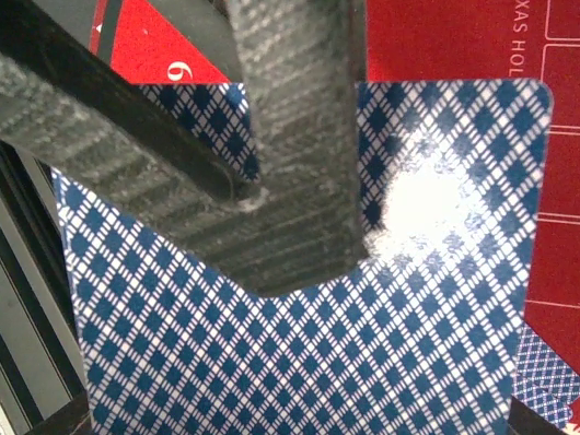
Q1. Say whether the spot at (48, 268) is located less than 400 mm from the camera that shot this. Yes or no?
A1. yes

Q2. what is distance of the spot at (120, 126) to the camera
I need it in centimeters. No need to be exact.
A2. 4 cm or so.

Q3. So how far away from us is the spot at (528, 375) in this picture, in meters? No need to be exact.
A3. Approximately 0.18 m.

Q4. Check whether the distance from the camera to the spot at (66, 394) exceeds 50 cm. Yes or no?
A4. no

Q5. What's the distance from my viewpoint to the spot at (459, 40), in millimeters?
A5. Its depth is about 190 mm.

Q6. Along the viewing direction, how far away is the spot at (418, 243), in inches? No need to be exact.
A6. About 2 in.

